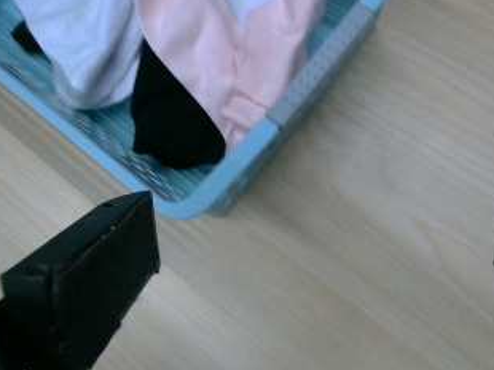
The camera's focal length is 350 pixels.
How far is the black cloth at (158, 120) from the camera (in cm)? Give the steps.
True size ≈ 4.7 cm
Edge pixels: (135, 141), (189, 94)
Size in the image = √((189 - 135)² + (141 - 94)²) = 72 px
Distance from the camera = focal length × true size / size in the image = 350 × 4.7 / 72 = 22.8 cm
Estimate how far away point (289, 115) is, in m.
0.17
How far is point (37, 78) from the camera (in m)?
0.25
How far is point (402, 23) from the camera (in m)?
0.27
